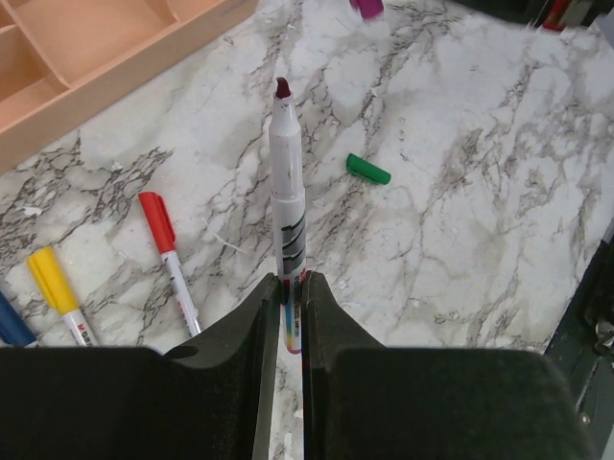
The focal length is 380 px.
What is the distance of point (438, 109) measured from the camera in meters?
0.368

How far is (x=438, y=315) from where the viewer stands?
0.334m

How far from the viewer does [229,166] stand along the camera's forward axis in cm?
27.8

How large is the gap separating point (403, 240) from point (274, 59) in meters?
0.186

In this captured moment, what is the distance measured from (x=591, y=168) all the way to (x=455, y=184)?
0.737 feet

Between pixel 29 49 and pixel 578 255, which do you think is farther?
pixel 578 255

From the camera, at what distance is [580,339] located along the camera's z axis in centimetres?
40.3

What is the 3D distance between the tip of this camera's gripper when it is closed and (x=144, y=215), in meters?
0.149

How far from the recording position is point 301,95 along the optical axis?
0.310 meters

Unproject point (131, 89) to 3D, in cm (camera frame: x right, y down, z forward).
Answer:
(-12.3, -10.0, 25.6)

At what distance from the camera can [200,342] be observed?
8.1cm

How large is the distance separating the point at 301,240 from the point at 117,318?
0.560ft

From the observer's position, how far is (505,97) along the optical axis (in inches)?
16.13

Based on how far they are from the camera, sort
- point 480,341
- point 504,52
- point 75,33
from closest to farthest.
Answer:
point 75,33, point 480,341, point 504,52

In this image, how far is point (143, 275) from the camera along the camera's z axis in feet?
0.806

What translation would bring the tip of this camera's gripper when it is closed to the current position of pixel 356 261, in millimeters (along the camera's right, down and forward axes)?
(45, 3, 160)

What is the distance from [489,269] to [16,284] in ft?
1.238

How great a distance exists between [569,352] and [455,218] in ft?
0.656

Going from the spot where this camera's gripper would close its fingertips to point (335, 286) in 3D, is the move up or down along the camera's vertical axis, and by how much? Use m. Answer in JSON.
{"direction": "down", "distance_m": 0.022}

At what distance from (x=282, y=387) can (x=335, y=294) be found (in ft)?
0.260

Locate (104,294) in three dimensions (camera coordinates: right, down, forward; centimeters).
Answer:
(-13.0, 3.8, 23.5)

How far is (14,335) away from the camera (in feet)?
0.678

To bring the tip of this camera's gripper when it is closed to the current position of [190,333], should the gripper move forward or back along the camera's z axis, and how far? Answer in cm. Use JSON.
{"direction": "forward", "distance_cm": 9.7}

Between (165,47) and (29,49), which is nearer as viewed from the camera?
(29,49)

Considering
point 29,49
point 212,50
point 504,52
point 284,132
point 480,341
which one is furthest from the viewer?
point 504,52

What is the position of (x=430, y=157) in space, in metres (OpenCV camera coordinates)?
(0.113, -0.073, 0.355)

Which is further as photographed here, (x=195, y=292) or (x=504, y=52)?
(x=504, y=52)
